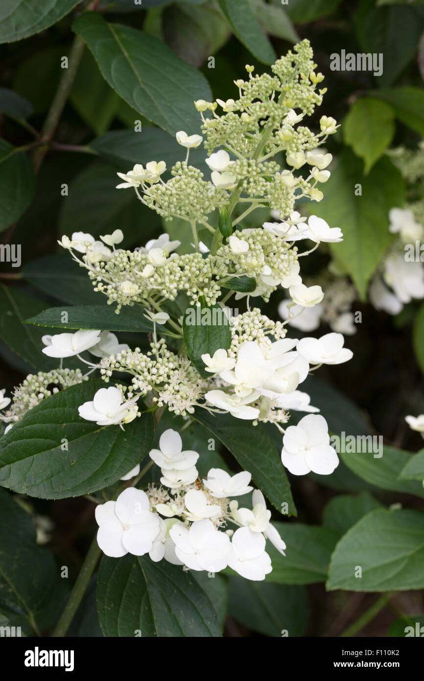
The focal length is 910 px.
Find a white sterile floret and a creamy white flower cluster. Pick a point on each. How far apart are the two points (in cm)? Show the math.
White sterile floret: pixel (127, 524), depth: about 38.7 cm
Creamy white flower cluster: pixel (190, 518), depth: about 38.5 cm
Gap in the image plane: about 2.7 cm
Depth gap = 38.7 - 38.5 = 0.2 cm
Distance = sqrt(gap in the image plane^2 + depth gap^2) = sqrt(2.7^2 + 0.2^2) = 2.7 cm
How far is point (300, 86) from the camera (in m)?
0.381
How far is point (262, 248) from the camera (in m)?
0.390
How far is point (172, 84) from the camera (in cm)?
51.2
